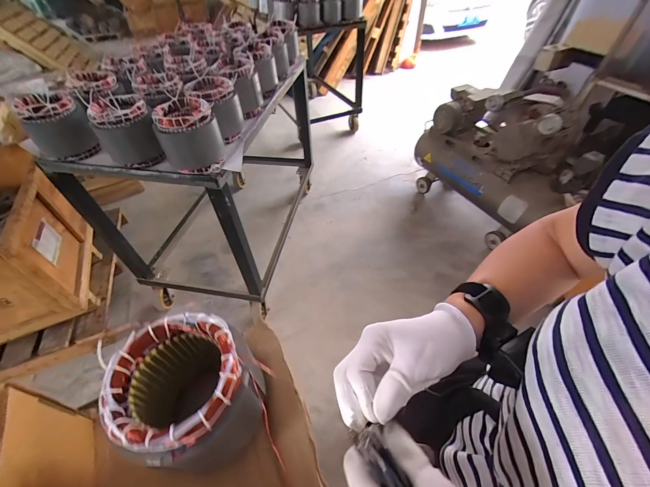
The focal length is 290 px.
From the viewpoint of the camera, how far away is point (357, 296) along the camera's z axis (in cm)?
163.5

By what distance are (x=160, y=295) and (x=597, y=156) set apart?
2.244m

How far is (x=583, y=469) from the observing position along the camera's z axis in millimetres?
171

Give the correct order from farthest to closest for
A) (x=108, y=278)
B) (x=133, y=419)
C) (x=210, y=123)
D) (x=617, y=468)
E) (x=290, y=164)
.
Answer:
1. (x=290, y=164)
2. (x=108, y=278)
3. (x=210, y=123)
4. (x=133, y=419)
5. (x=617, y=468)

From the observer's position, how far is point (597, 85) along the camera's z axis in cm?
150.6

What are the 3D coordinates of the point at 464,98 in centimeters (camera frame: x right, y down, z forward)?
(86.8, -90.0, 178.8)

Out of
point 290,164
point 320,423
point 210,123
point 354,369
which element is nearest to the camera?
point 354,369

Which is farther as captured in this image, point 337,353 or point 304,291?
point 304,291

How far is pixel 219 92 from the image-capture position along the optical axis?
2.726 ft

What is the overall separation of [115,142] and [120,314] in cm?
107.0

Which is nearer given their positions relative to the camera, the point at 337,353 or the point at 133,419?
the point at 133,419

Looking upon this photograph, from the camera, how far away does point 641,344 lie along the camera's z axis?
0.551 ft

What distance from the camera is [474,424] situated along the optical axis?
1.153ft

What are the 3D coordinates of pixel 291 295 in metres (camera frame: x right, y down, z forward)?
(-0.189, 0.291, 1.606)

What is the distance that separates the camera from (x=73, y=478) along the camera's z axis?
333 mm

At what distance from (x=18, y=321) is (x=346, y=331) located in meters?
1.441

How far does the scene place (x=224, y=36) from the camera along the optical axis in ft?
4.108

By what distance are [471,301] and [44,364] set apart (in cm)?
180.9

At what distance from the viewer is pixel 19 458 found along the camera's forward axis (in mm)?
286

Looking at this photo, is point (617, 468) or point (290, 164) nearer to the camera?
point (617, 468)

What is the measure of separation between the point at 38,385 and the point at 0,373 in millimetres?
150

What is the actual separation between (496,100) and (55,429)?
6.653 ft

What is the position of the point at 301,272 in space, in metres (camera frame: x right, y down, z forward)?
(-0.141, 0.169, 1.696)
